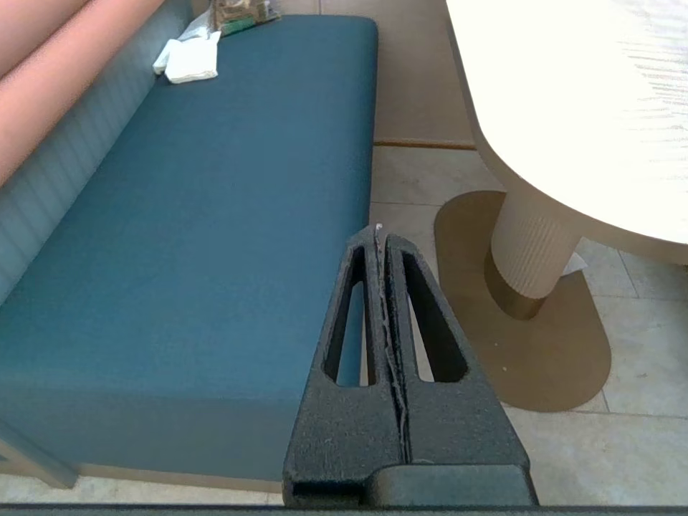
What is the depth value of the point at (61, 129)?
0.76 meters
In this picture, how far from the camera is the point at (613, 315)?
1.24 meters
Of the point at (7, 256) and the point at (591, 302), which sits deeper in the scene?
the point at (591, 302)
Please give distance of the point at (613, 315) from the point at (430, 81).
0.91 meters
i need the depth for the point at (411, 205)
1.52 meters
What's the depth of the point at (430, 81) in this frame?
1.56 meters
